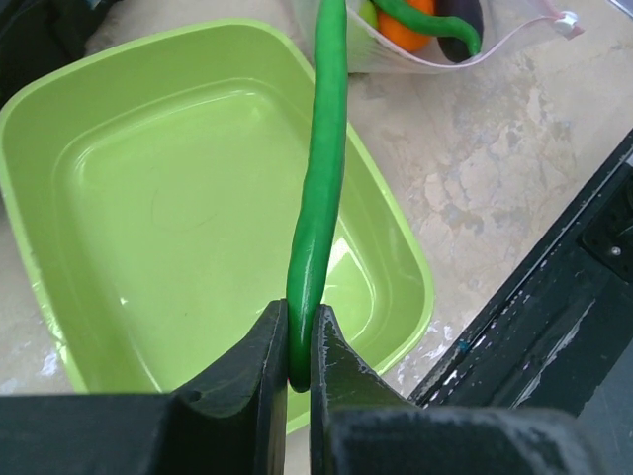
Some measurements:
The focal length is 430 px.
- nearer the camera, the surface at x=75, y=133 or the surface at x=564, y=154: the surface at x=75, y=133
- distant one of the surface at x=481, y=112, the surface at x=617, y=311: the surface at x=481, y=112
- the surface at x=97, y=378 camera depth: 32 cm
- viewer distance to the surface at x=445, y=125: 49 cm
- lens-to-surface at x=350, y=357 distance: 9 cm
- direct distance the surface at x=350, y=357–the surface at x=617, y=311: 45 cm
